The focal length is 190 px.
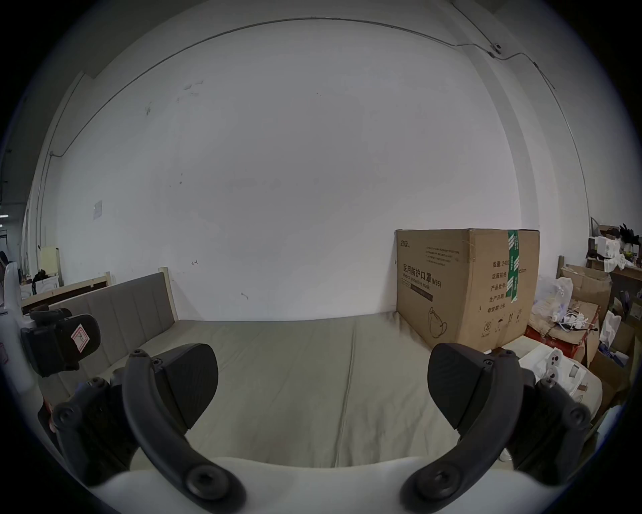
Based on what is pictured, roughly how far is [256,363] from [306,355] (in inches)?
8.35

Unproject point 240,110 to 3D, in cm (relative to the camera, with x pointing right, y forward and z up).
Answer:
(-53.3, 93.4, 96.7)

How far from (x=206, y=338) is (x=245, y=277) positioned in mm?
423

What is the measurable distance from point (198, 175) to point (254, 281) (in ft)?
2.564

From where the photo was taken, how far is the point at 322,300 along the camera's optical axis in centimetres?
109.2

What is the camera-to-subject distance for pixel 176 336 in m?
0.825

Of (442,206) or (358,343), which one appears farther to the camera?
(442,206)

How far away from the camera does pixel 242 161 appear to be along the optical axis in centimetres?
98.4

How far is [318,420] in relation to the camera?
1.285 ft

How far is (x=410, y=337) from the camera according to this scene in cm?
77.4

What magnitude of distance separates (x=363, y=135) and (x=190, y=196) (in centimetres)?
115.4

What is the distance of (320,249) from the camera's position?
1061mm

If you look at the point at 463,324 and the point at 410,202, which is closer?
the point at 463,324

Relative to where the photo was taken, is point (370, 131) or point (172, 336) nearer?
point (172, 336)

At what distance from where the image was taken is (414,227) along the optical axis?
3.452 ft

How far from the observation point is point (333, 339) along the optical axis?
845 millimetres

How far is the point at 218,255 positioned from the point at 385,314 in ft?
3.512

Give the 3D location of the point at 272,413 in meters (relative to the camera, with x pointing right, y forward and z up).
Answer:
(-0.138, 0.411, -0.447)

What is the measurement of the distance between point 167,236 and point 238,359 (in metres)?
0.967

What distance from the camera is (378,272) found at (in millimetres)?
1086

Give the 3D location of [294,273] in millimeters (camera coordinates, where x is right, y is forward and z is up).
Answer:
(-150, 1071, -94)

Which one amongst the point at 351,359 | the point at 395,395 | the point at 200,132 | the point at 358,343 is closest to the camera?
the point at 395,395

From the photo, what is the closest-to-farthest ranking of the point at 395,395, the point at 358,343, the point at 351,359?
the point at 395,395
the point at 351,359
the point at 358,343
